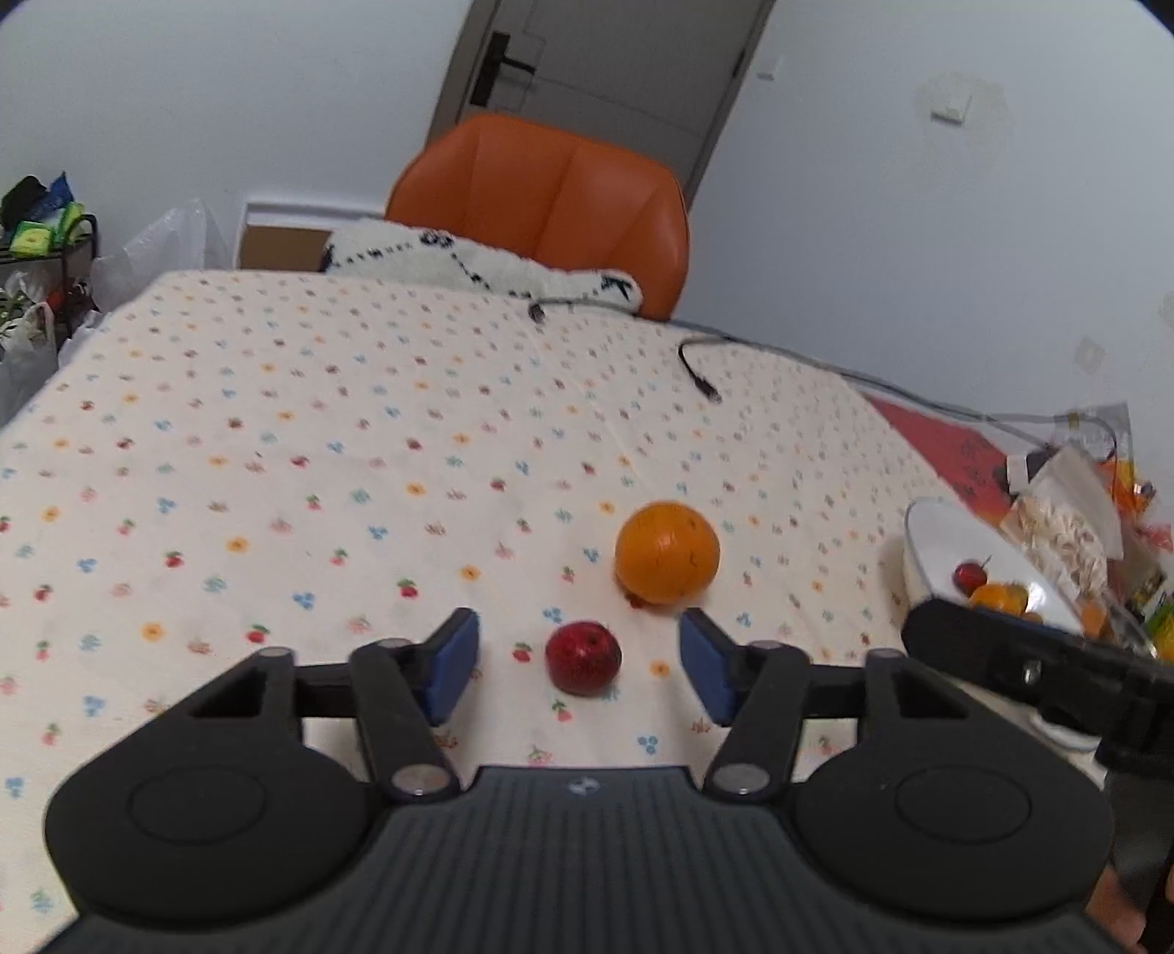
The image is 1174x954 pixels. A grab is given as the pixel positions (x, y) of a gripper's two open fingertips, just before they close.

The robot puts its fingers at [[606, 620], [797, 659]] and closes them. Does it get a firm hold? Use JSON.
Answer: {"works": false, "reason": "misses"}

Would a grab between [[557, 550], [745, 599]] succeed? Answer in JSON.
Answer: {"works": true}

